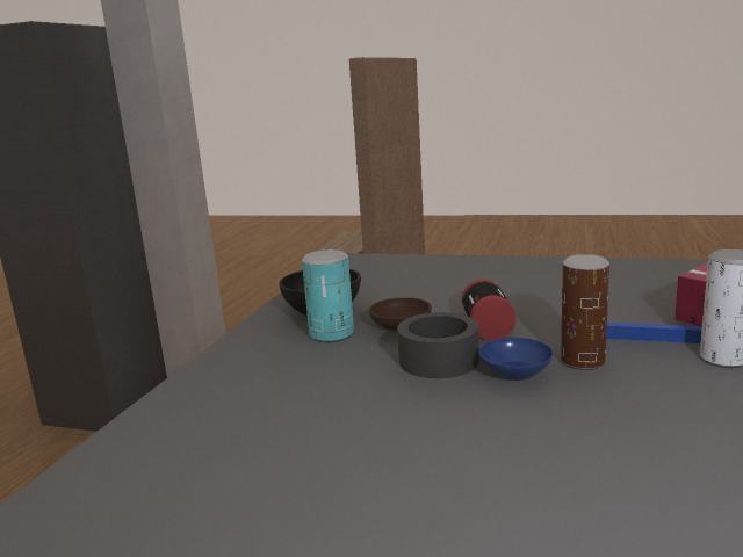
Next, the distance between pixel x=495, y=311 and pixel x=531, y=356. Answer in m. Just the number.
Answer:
0.095
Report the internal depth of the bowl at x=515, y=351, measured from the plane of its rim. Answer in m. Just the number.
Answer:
0.024
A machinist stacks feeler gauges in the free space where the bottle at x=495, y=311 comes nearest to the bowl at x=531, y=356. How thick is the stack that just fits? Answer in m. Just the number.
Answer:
0.061
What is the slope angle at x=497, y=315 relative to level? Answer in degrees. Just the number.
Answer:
90
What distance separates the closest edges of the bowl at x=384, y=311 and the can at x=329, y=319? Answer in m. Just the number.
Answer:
0.026
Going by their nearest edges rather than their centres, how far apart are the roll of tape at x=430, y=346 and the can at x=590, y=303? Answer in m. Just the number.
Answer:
0.101
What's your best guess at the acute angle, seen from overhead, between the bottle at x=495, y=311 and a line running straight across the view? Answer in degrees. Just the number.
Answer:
89
